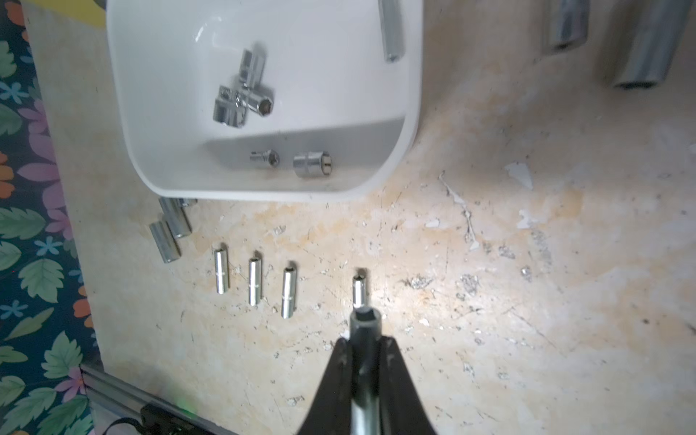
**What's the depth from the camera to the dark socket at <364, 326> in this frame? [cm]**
It's about 8.0 cm away.

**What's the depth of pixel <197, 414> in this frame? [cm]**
It's about 35.1 cm away.

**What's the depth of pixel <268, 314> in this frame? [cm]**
It's about 26.5 cm away.

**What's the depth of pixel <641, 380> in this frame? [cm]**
It's about 15.2 cm away.

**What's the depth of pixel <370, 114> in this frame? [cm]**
It's about 18.5 cm away.

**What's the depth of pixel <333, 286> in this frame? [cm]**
It's about 22.6 cm away.

